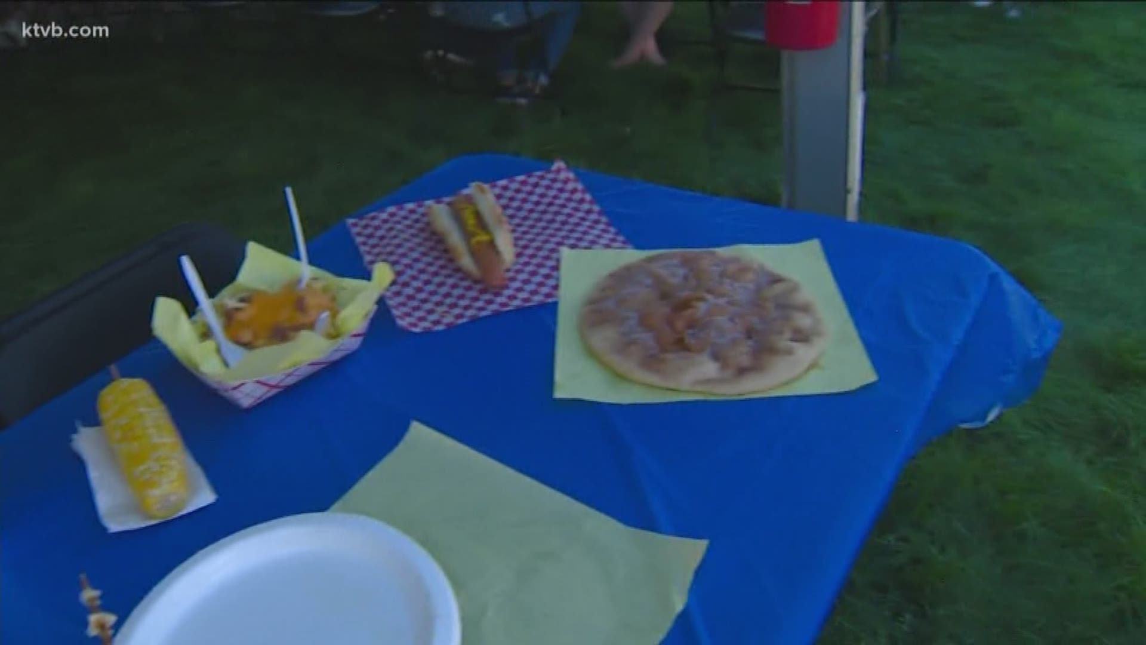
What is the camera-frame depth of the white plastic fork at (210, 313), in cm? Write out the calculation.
Opposite edges: (179, 258), (241, 360)
True size across the line of sight ≈ 14.6 cm
Apparent size = √((241 - 179)² + (360 - 258)²) = 119 px
Focal length ≈ 1050 px
Distance from the camera = focal length · true size / apparent size = 1050 · 14.6 / 119 = 128.8 cm
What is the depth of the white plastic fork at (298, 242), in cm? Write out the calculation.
Opposite edges: (289, 186), (305, 286)
True size across the line of sight ≈ 13.5 cm
Apparent size = √((305 - 289)² + (286 - 186)²) = 101 px
Distance from the camera = focal length · true size / apparent size = 1050 · 13.5 / 101 = 140.3 cm
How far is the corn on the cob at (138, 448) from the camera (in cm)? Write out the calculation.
Opposite edges: (112, 380), (179, 514)
True size across the line of sight ≈ 16.4 cm
Apparent size = √((179 - 112)² + (514 - 380)²) = 150 px
Distance from the camera = focal length · true size / apparent size = 1050 · 16.4 / 150 = 114.8 cm
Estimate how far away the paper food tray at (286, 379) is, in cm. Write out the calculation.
Opposite edges: (193, 372), (374, 312)
True size across the line of sight ≈ 22.7 cm
Apparent size = √((374 - 193)² + (372 - 312)²) = 191 px
Distance from the camera = focal length · true size / apparent size = 1050 · 22.7 / 191 = 124.8 cm
